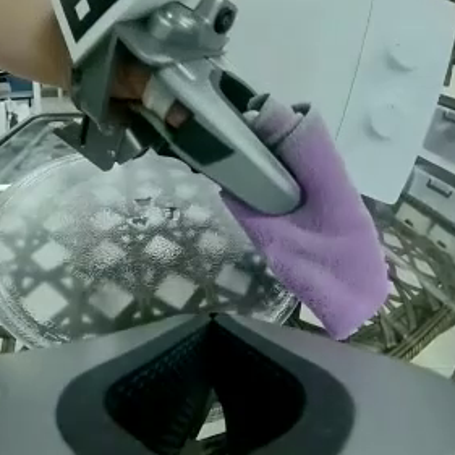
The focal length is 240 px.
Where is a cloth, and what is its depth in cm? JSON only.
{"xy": [324, 251], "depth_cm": 12.4}
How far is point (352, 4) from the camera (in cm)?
20.3
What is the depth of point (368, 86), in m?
0.23
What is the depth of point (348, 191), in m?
0.12
